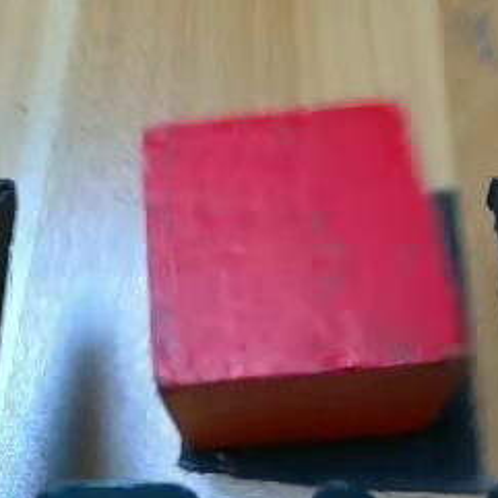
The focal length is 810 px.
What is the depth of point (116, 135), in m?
0.164
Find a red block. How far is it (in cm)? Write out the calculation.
Location: (306, 310)
Edges: (152, 289), (447, 262)
Size in the image = √((447 - 152)² + (289 - 262)²) = 296 px
Actual size ≈ 3.7 cm
Depth = focal length · actual size / size in the image = 810 · 3.7 / 296 = 10.1 cm
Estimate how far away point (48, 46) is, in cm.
17.8
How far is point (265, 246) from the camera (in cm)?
10.4
